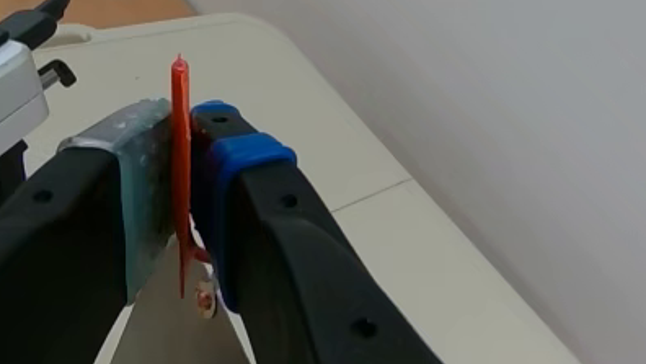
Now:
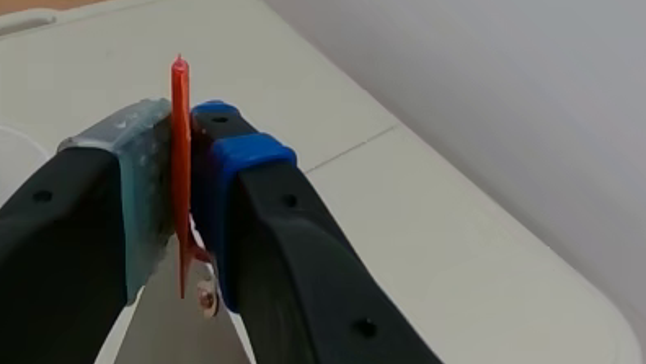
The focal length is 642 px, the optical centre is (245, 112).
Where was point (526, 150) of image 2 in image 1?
[528, 216]
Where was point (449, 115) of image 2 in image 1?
[457, 170]
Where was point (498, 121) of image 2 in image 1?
[504, 184]
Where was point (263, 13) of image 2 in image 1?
[289, 52]
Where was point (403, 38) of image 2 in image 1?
[422, 90]
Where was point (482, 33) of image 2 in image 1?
[499, 98]
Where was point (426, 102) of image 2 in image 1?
[436, 154]
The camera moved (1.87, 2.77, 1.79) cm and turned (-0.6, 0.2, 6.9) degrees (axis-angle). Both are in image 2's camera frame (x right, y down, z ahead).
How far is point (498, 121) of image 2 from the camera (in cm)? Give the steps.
Match in image 1: (504, 184)
Lens distortion: small
Corrected for the turn = (504, 184) rotated by (0.6, -0.2, -6.9) degrees = (508, 146)
Disparity in y = 146 - 121 = 25 px
Pixels from centre = 146 - 112 = 34 px
Depth = (focal length × move down - pixels from centre × move ahead) / disparity = (642 × 2.77 - 34 × 1.79) / 25 = (1778.34 - 60.86) / 25 = 1717.48 / 25 = 68.7 cm
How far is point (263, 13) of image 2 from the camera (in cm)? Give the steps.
Match in image 1: (289, 52)
Lens distortion: small
Corrected for the turn = (289, 52) rotated by (0.6, -0.2, -6.9) degrees = (279, 41)
Disparity in y = 41 - 13 = 28 px
Pixels from centre = 41 - 112 = -71 px
Depth = (focal length × move down - pixels from centre × move ahead) / disparity = (642 × 2.77 - (-71) × 1.79) / 28 = (1778.34 - (-127.09)) / 28 = 1905.43 / 28 = 68.1 cm
